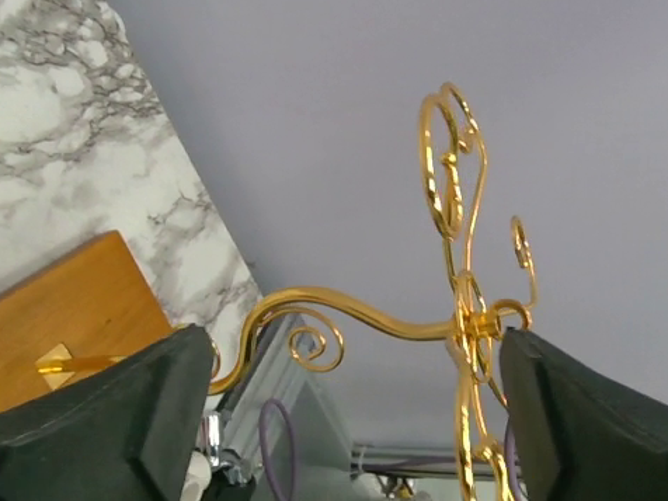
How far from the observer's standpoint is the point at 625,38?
1.363ft

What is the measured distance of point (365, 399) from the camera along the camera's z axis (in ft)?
2.630

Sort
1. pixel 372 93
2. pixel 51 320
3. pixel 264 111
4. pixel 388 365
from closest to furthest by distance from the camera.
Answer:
pixel 51 320
pixel 372 93
pixel 264 111
pixel 388 365

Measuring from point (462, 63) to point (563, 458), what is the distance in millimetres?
434

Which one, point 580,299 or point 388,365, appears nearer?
point 580,299

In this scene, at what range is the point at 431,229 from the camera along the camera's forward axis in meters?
0.593

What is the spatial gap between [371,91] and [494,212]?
0.171 m

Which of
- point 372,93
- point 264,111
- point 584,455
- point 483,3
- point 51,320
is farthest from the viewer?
point 264,111

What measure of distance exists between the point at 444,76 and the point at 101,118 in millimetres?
301

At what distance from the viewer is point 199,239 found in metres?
0.592

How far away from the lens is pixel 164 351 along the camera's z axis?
12.3 centimetres

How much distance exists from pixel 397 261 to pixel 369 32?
0.254 meters

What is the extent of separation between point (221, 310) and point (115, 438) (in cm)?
52.3

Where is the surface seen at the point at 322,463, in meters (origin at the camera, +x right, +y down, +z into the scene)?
(-0.017, 0.302, 0.770)

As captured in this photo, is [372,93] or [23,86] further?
[372,93]

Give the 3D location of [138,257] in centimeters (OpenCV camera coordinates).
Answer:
(-17.7, 0.7, 51.4)

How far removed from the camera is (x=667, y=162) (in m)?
0.459

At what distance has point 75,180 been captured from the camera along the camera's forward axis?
18.19 inches

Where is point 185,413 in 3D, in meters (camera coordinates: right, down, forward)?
(-0.035, 0.039, 0.132)

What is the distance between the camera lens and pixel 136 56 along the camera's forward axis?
0.568 meters

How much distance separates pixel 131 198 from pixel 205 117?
0.435 ft

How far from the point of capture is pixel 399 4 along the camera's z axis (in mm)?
469

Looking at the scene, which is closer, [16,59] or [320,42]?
[16,59]
